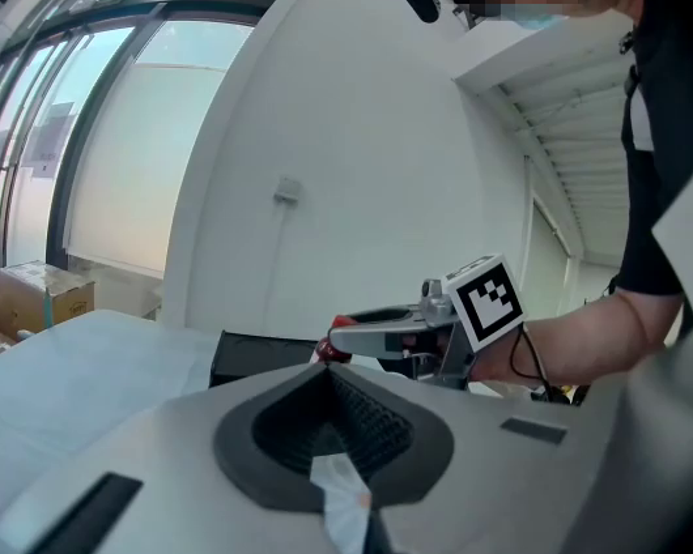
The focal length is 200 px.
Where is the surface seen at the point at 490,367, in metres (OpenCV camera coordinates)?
(0.159, 0.099, 0.185)

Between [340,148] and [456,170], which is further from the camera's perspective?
[456,170]

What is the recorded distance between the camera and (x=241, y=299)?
65.0cm

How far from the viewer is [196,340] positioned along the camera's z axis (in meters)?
0.43

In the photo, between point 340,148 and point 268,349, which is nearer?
point 268,349

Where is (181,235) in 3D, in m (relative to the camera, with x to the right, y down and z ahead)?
(-0.550, -0.136, 0.517)

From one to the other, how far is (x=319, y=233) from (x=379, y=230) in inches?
10.67

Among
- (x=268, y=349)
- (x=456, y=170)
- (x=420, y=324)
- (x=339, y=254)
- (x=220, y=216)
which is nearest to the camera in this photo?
(x=420, y=324)

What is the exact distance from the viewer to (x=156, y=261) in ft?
2.43

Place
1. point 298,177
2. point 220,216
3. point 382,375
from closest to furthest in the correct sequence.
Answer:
1. point 382,375
2. point 220,216
3. point 298,177

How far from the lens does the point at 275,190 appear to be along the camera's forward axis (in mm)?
628

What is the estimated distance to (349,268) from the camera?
31.81 inches

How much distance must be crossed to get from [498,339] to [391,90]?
1.16 meters

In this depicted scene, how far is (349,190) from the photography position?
2.474 ft

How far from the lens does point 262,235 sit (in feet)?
2.12

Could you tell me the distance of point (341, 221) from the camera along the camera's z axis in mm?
762

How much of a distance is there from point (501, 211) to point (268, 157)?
62.94 inches

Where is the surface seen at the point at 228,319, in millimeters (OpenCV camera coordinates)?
(-430, 161, 639)

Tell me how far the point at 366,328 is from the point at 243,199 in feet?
2.10

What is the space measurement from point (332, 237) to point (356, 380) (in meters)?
0.69

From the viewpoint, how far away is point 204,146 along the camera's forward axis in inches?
19.48

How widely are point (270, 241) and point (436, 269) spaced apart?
0.84m
